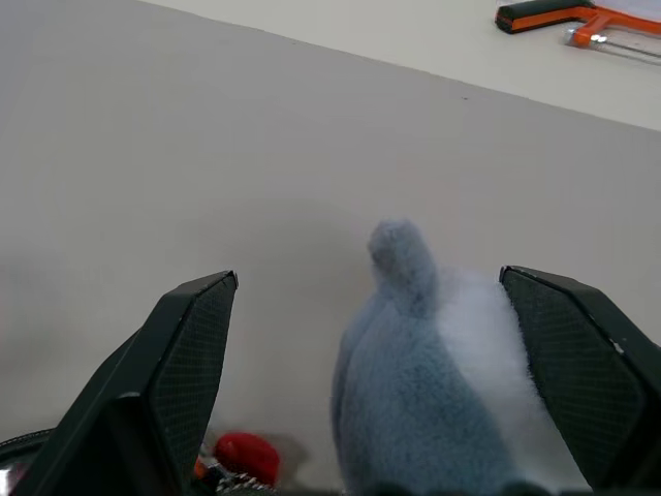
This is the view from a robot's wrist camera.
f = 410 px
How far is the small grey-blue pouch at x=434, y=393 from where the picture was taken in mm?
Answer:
~83mm.
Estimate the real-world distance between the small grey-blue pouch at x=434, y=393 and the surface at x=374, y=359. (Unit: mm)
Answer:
~17mm.
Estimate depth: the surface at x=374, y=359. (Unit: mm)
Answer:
~95mm.
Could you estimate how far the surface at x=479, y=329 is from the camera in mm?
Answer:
~91mm.
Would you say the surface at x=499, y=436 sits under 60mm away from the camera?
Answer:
No.
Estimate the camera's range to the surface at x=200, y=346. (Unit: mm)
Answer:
~78mm.
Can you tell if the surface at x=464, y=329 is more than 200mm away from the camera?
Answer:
No.
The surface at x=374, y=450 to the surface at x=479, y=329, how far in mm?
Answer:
~35mm.
